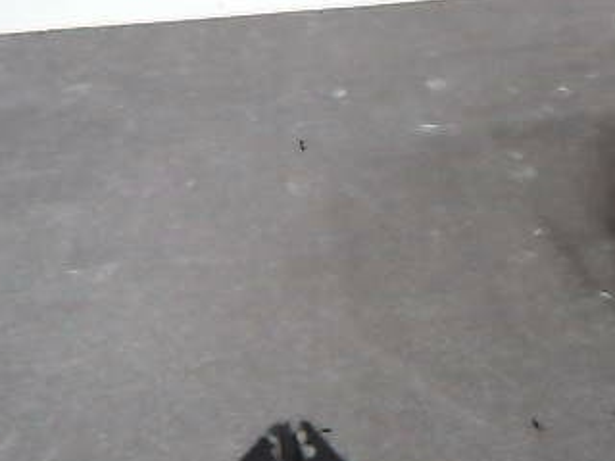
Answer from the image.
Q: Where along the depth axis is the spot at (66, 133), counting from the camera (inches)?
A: 21.8 inches
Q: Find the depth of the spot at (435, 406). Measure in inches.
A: 12.3 inches
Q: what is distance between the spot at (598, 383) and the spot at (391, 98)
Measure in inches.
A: 11.7 inches
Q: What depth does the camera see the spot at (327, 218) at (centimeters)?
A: 43.8 centimeters
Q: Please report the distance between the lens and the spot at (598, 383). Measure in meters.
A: 0.319 meters
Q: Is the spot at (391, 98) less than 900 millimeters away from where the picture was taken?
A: yes
